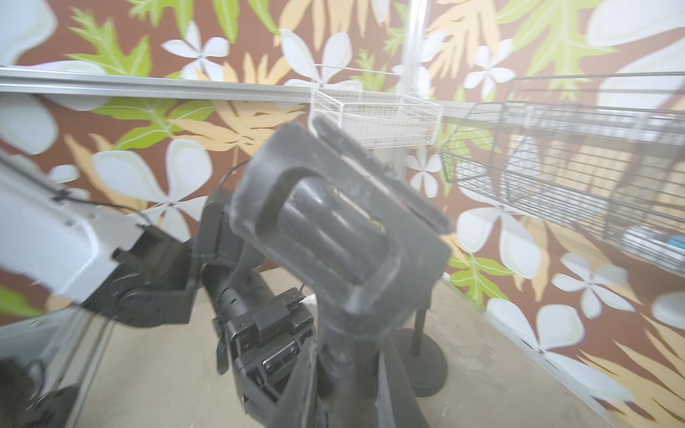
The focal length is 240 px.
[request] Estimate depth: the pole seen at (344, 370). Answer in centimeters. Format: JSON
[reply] {"estimate_cm": 7.1}
